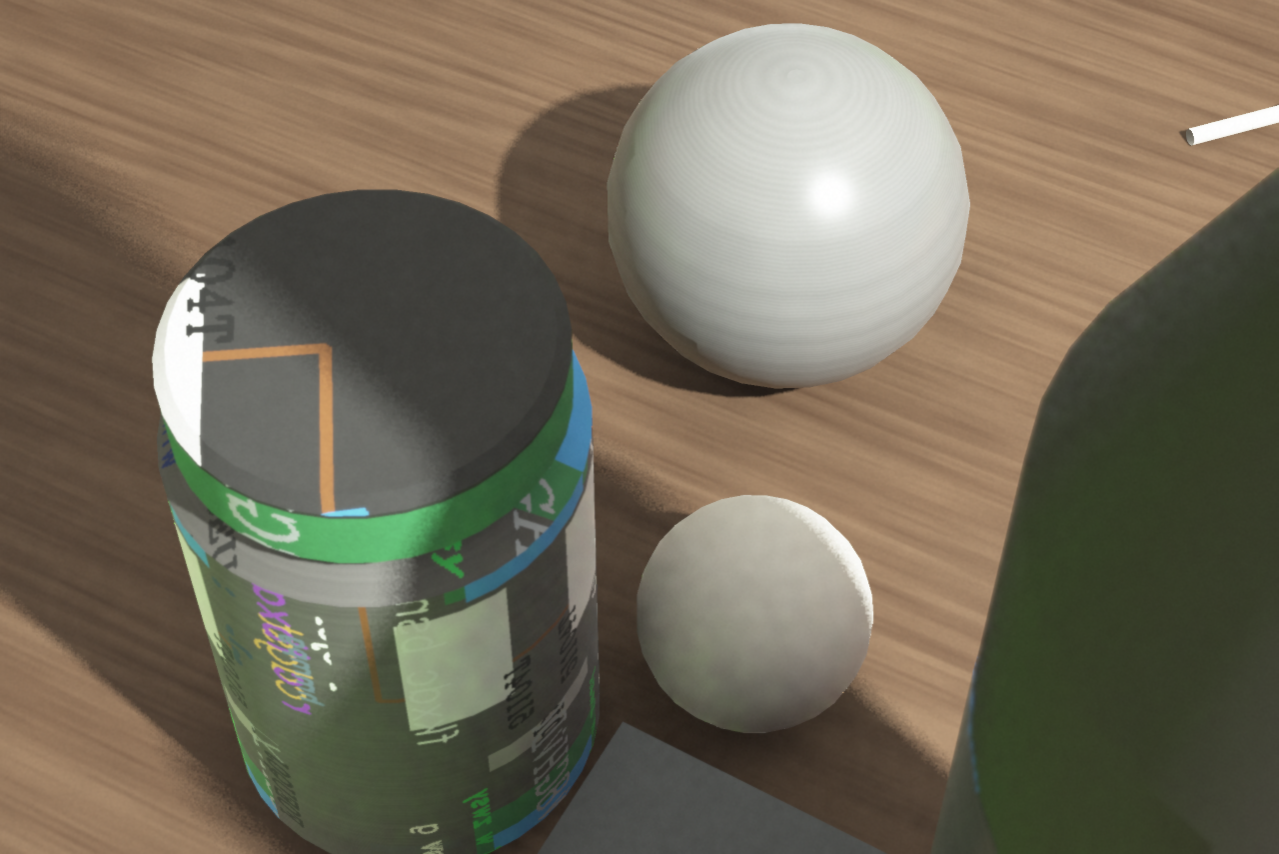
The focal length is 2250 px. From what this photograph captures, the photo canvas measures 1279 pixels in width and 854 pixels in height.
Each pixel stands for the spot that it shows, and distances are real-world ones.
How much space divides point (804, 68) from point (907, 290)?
1.68 inches

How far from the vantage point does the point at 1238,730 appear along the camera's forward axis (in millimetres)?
167

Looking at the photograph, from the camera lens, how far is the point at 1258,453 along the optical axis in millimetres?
162

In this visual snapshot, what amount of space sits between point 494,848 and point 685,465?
3.47 inches

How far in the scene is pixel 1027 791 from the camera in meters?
0.197

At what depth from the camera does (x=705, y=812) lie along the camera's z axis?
1.049 feet

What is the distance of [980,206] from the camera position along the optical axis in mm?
460

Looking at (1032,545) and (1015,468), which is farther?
(1015,468)

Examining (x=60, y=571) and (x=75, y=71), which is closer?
(x=60, y=571)

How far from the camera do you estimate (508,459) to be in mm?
294

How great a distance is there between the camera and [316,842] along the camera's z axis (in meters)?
0.367

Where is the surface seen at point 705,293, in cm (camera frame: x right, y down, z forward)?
(1.2, -2.3, 39.1)

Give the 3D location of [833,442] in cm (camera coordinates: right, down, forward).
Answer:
(3.7, 0.3, 42.5)

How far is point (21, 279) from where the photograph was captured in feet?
1.471

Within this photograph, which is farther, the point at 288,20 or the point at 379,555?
the point at 288,20

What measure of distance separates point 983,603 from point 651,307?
80mm
